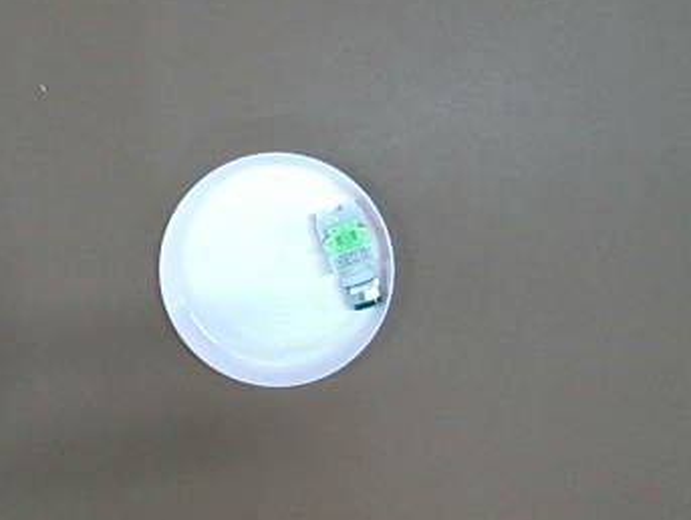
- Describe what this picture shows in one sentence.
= A small silvery-grey and green item lies near the right edge of a round white plate on a plain brownish-grey surface.
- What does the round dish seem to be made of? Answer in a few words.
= Probably smooth plastic or ceramic
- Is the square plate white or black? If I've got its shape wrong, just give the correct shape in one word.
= Round
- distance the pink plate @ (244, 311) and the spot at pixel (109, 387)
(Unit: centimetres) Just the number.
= 13.1
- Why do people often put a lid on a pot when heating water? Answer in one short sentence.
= A lid traps heat, so the water boils faster.
